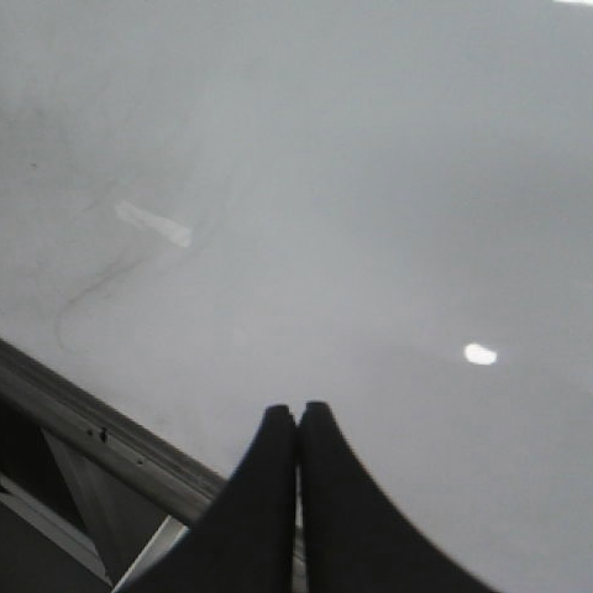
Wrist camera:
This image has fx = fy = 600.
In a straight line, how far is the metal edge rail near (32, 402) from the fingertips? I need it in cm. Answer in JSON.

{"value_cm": 15.1}

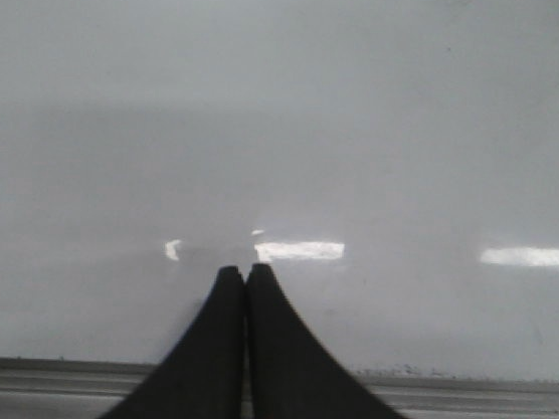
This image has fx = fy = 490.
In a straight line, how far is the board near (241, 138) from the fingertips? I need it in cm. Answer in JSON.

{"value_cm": 5.1}

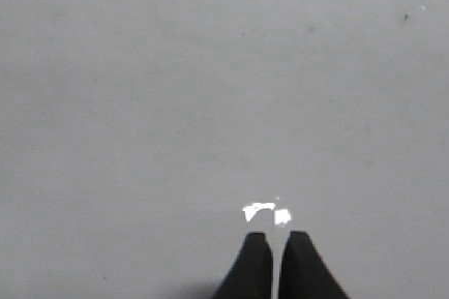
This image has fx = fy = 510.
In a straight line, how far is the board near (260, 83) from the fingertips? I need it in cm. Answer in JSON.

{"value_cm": 6.2}

